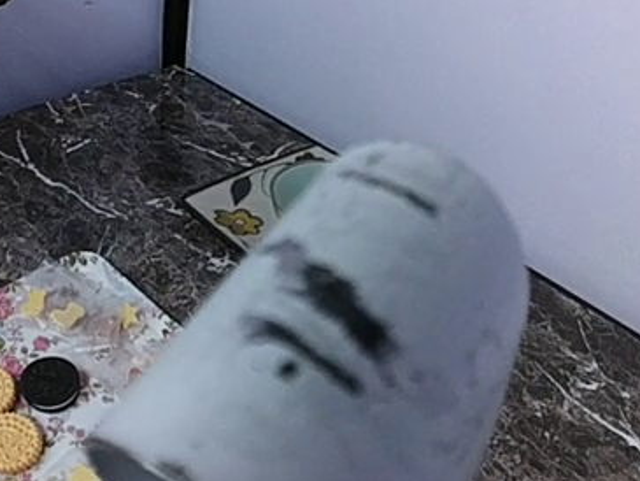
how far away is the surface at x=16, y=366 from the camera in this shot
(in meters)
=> 0.424 m.
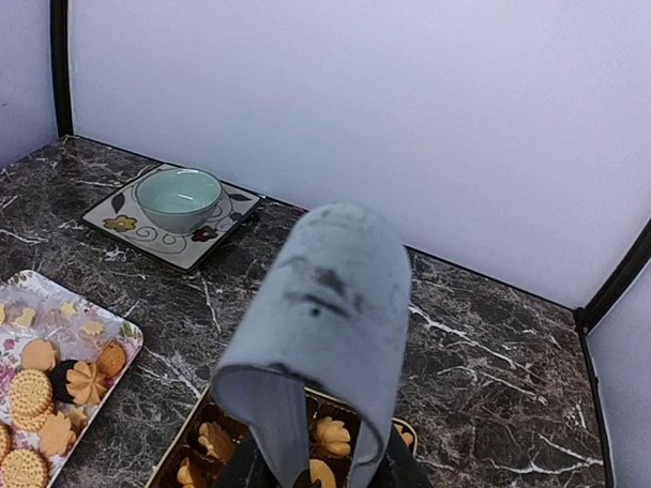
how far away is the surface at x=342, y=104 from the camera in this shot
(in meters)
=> 0.523 m.
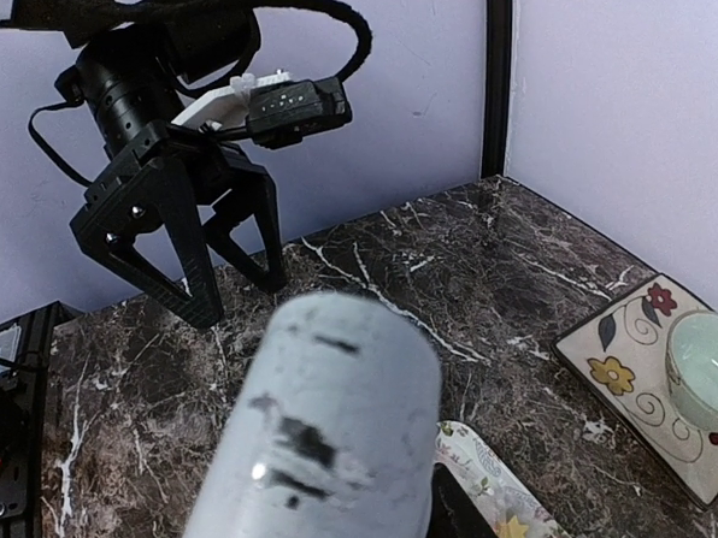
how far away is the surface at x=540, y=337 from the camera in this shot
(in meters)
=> 0.372 m.
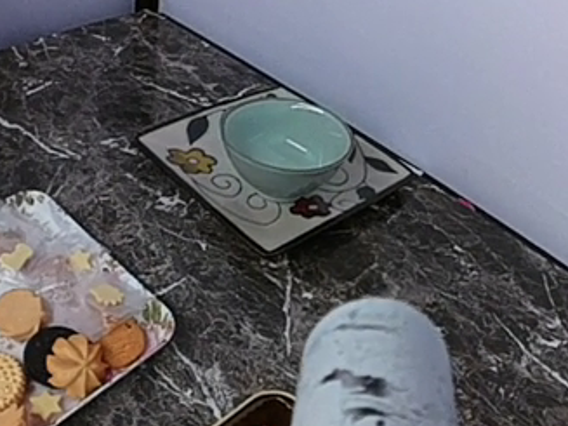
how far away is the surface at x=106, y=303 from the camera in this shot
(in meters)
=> 0.422 m.
